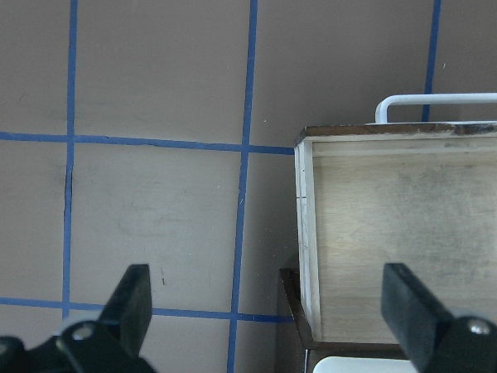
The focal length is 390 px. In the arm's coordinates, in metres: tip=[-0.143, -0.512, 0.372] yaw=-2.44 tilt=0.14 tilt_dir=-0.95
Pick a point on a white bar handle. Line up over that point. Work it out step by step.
White bar handle: pixel (475, 97)
Going straight down, the gripper lands at: (250, 182)
Gap right in the image ≈ 0.228 m
Gap up in the image ≈ 0.097 m
Image right, in the arm's axes = (cos(yaw), sin(yaw)) = (cos(-2.44), sin(-2.44)) = (-0.764, -0.645)
Image up, in the arm's axes = (-sin(yaw), cos(yaw)) = (0.645, -0.764)
Move = gap right × image right + gap up × image up = 0.228 × (-0.764, -0.645) + 0.097 × (0.645, -0.764) = (-0.112, -0.221) m
Target = tip + move = (-0.143, -0.512) + (-0.112, -0.221) = (-0.255, -0.733) m
Length of the move = √((-0.112)² + (-0.221)²) = 0.248 m
Already lined up (within 0.02 m)? 0.248 ≥ 0.02, so no
